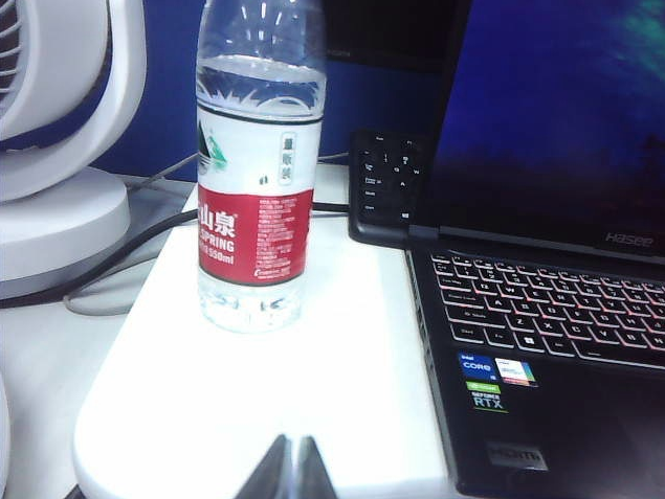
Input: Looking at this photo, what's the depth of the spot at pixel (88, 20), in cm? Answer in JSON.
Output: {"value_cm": 34.3}
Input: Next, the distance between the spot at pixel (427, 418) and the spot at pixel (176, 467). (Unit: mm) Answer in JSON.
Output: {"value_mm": 119}
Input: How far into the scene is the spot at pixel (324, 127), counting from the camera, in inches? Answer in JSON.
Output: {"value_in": 23.7}
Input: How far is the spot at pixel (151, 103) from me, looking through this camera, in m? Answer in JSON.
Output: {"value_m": 0.565}
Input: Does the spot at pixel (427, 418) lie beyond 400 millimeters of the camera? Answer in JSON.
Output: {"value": false}
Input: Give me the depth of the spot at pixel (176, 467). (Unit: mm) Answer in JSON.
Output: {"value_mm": 200}
